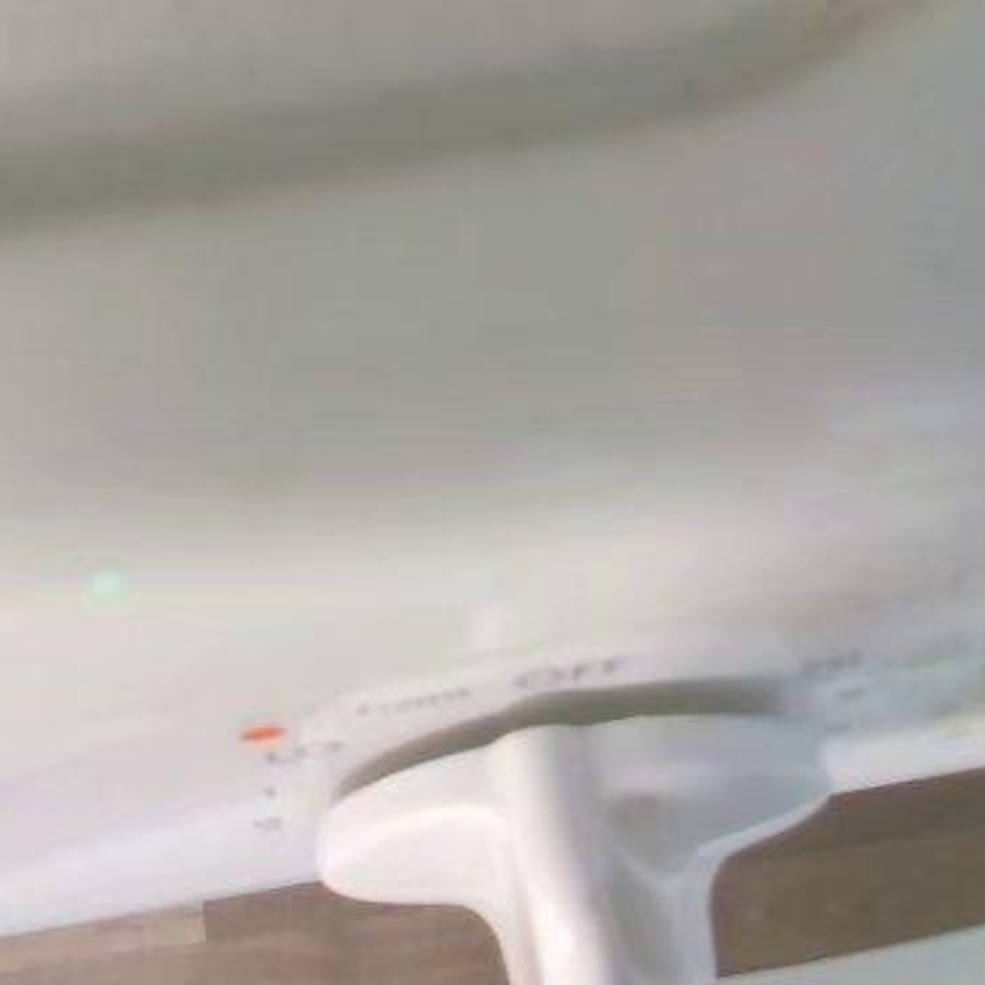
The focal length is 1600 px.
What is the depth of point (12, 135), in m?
0.111
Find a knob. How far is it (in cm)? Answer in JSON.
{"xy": [584, 839], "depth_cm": 13.4}
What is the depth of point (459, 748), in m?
0.144
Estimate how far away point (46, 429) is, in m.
0.100
